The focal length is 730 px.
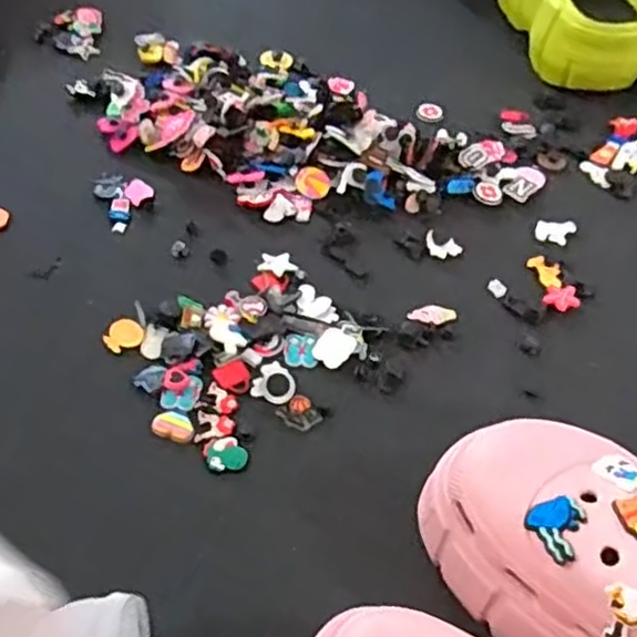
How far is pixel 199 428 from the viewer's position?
1.454ft

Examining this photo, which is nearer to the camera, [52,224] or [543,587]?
[543,587]

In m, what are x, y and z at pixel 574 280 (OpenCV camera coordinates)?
(0.186, -0.024, 0.560)

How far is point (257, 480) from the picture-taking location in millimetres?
424

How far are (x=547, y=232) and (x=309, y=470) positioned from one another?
0.946 feet

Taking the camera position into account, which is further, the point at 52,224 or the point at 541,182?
the point at 541,182

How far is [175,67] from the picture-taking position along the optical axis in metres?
0.663

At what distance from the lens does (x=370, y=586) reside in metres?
0.387

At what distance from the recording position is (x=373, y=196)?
595mm

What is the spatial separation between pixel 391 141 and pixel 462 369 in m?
0.222

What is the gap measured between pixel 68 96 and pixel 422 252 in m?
0.343

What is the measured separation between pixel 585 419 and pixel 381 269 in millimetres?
177

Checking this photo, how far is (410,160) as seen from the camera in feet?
2.025

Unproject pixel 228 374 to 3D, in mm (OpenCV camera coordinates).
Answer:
(-59, 38, 470)

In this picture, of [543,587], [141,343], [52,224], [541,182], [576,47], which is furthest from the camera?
[576,47]

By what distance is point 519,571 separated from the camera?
332mm

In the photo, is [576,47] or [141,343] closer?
[141,343]

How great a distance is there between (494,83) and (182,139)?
12.49 inches

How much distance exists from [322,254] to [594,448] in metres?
0.259

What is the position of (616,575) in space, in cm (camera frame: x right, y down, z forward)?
(12.4, 10.9, 30.6)

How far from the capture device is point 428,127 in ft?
2.241

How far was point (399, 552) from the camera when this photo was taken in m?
0.400

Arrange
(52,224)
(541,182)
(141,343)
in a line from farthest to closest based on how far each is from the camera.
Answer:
(541,182), (52,224), (141,343)
